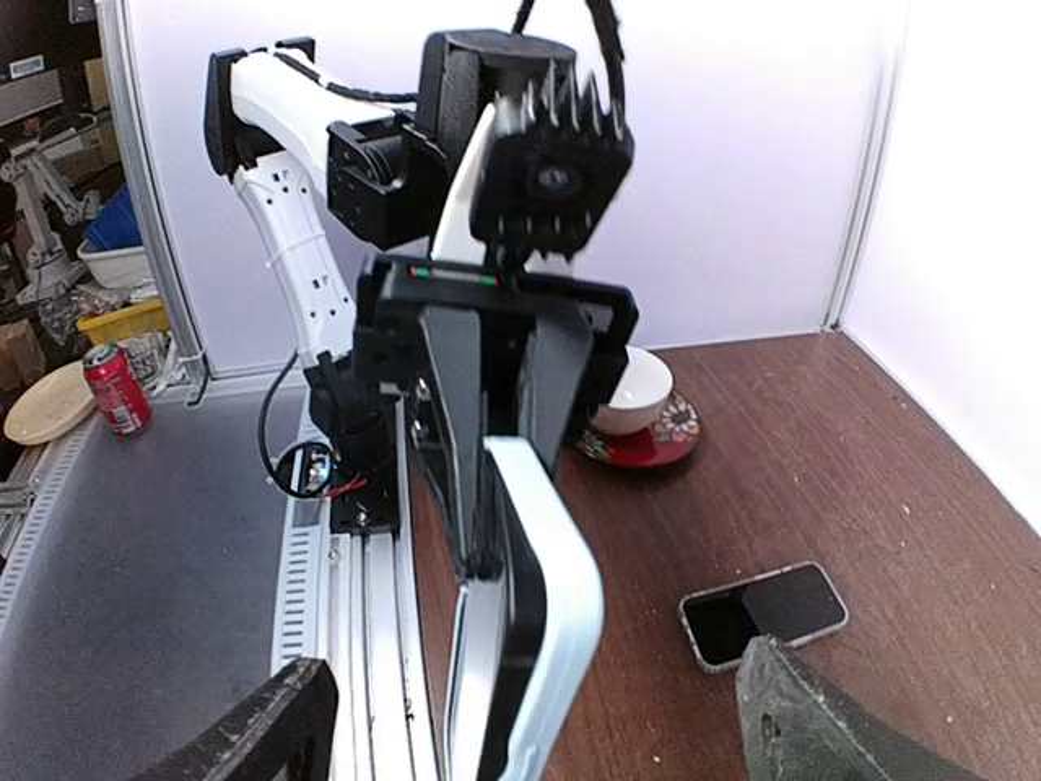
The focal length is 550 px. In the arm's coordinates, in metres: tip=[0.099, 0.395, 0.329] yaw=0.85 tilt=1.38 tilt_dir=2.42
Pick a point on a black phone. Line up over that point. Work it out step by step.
Black phone: at (789, 602)
Where the gripper would land: (536, 717)
Error right in the image ≈ 0.227 m
Error up in the image ≈ 0.197 m
Image right, in the arm's axes = (cos(yaw), sin(yaw)) = (cos(0.85), sin(0.85)) = (0.660, 0.751)
Image up, in the arm's axes = (-sin(yaw), cos(yaw)) = (-0.751, 0.660)
Move = error right × image right + error up × image up = 0.227 × (0.660, 0.751) + 0.197 × (-0.751, 0.660) = (0.002, 0.300) m
Target = tip + move = (0.099, 0.395) + (0.002, 0.300) = (0.101, 0.695) m
Distance to move = √(0.002² + 0.300²) = 0.300 m
Lined up before the move (within 0.02 m)? 0.300 ≥ 0.02, so no
